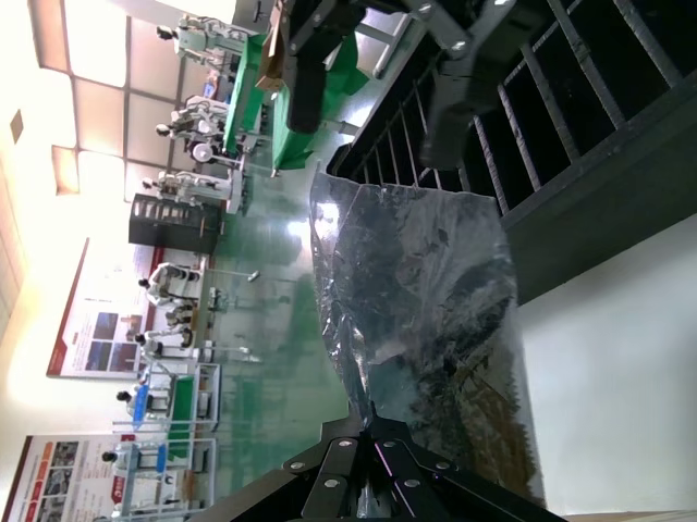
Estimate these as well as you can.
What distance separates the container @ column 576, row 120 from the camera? 1.2 feet
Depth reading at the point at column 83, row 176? 27.1 feet
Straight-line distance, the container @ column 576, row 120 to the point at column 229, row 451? 20.0 feet
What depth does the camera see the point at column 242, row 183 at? 22.7 feet
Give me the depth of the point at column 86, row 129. 24.2 feet
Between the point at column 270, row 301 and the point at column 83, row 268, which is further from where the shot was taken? The point at column 83, row 268
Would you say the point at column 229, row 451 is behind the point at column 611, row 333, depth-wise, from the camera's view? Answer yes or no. Yes
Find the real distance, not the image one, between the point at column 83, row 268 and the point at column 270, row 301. 17.4 feet
